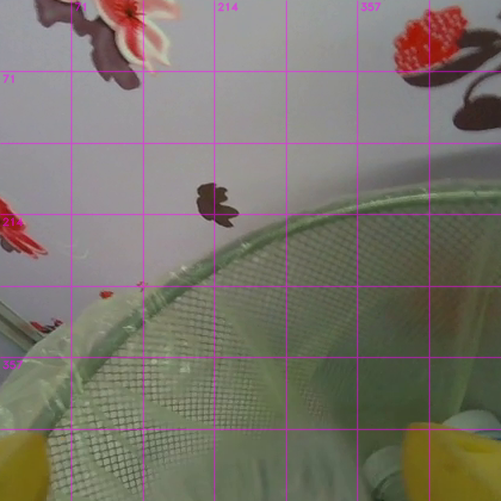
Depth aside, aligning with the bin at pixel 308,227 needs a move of 34 mm right and 11 mm up.
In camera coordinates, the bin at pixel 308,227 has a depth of 181 mm.
